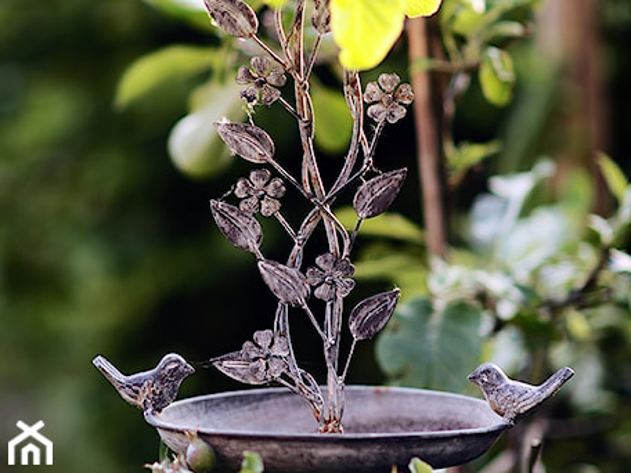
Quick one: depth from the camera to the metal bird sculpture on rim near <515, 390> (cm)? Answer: 90.6
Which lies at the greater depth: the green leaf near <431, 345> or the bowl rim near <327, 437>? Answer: green leaf
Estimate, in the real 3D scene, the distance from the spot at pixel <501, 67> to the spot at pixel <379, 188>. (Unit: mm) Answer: 465
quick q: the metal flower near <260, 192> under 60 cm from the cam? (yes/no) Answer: No
